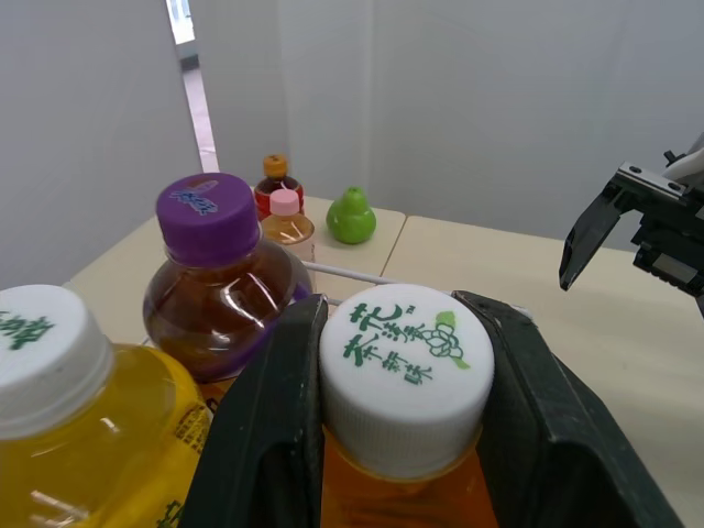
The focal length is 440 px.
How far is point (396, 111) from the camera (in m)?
0.906
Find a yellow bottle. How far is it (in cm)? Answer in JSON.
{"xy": [103, 420], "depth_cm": 10.1}
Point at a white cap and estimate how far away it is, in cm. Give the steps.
Location: (407, 356)
Edges: (407, 285), (407, 477)
Size in the image = 477 - 285 = 192 px
Physical size: about 3.4 cm
Depth = focal length * physical size / size in the image = 440 * 3.4 / 192 = 7.8 cm
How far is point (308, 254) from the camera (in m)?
0.484
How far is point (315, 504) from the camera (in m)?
0.062
